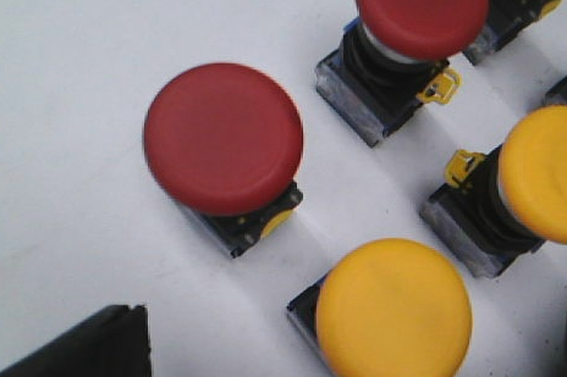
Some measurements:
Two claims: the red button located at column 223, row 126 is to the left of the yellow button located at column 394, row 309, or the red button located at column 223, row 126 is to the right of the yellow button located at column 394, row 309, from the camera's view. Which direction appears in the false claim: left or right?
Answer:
right
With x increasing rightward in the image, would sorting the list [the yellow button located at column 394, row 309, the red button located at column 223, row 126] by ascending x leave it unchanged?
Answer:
no
